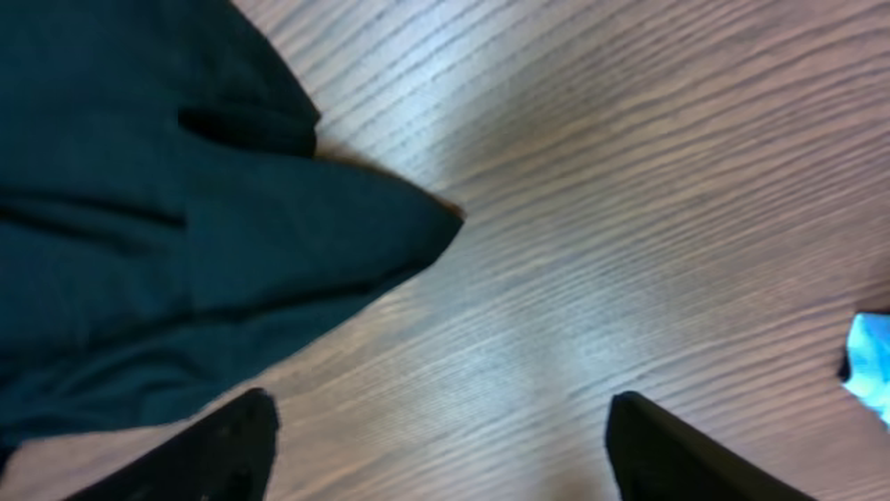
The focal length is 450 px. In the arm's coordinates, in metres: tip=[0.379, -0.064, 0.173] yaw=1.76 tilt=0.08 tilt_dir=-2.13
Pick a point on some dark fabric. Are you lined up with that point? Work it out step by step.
Dark fabric: at (199, 244)
Going straight down, the gripper lands at: (461, 195)
Error right in the picture ≈ -0.167 m
Error up in the picture ≈ -0.036 m
Picture right, in the arm's axes = (cos(yaw), sin(yaw)) = (cos(1.76), sin(1.76)) = (-0.188, 0.982)
Picture up, in the arm's axes = (-sin(yaw), cos(yaw)) = (-0.982, -0.188)
Move = error right × picture right + error up × picture up = -0.167 × (-0.188, 0.982) + (-0.036) × (-0.982, -0.188) = (0.067, -0.157) m
Goal = tip + move = (0.379, -0.064) + (0.067, -0.157) = (0.446, -0.221) m
Length of the move = √(0.067² + (-0.157)²) = 0.171 m
Lined up (within 0.02 m)? 0.171 ≥ 0.02, so no
